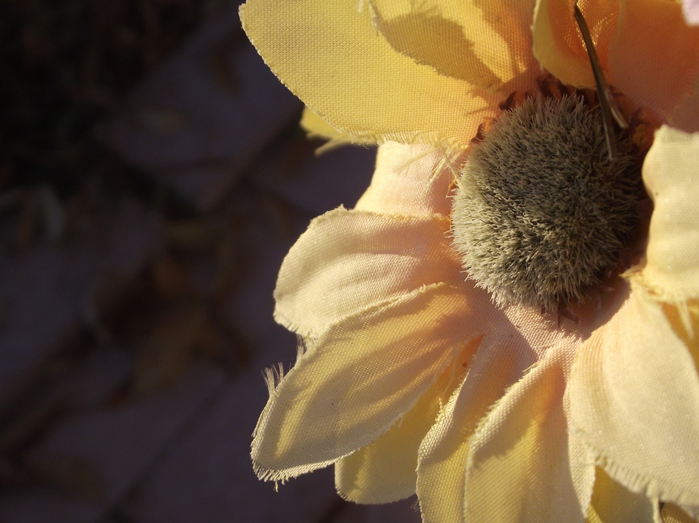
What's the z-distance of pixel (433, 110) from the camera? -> roughly 4.8 in
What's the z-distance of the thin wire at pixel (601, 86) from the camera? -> roughly 4.0 in
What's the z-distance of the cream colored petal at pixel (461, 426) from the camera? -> roughly 4.7 in
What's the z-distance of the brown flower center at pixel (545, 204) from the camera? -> roughly 4.5 in
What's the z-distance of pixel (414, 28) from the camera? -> roughly 4.3 in
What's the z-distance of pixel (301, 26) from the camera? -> roughly 4.6 in
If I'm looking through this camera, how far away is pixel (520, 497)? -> roughly 4.3 in
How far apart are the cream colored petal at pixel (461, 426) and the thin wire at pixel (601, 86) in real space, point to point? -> roughly 1.7 in
